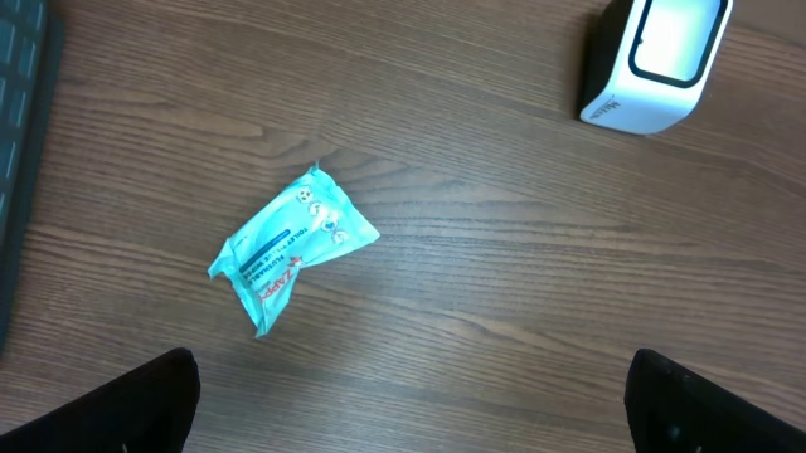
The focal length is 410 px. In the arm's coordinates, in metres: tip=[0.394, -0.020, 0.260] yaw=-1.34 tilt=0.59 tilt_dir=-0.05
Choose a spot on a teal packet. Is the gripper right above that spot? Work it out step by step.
Teal packet: pixel (309, 227)
Where the gripper would land: (346, 296)
Error right in the image ≈ -0.032 m
Error up in the image ≈ 0.057 m
Image right, in the arm's axes = (cos(yaw), sin(yaw)) = (cos(-1.34), sin(-1.34)) = (0.229, -0.973)
Image up, in the arm's axes = (-sin(yaw), cos(yaw)) = (0.973, 0.229)
Move = error right * image right + error up * image up = -0.032 * (0.229, -0.973) + 0.057 * (0.973, 0.229) = (0.048, 0.044) m
New position = tip + move = (0.394, -0.020) + (0.048, 0.044) = (0.442, 0.024) m
Distance to move = sqrt(0.048^2 + 0.044^2) = 0.065 m
Lined up (within 0.02 m)? 0.065 >= 0.02, so no
